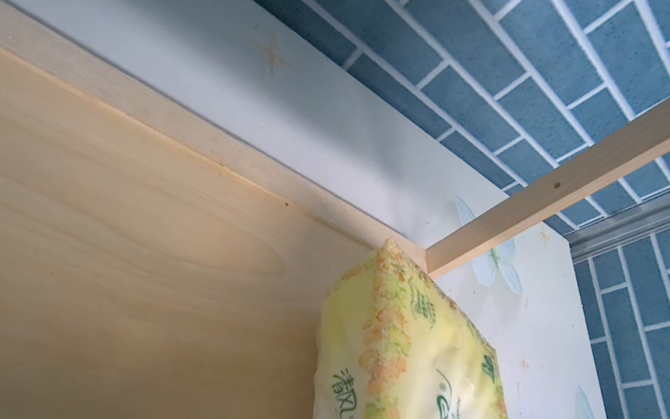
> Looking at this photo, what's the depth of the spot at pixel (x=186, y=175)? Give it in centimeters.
19.1 centimeters
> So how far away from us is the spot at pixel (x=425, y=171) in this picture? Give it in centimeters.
33.8 centimeters
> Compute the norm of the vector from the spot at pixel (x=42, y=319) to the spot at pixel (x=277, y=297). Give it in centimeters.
8.6 centimeters
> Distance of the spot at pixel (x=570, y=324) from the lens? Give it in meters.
0.415 meters
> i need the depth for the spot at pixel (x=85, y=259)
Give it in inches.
6.0 inches
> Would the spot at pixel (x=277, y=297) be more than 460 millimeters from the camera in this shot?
nope
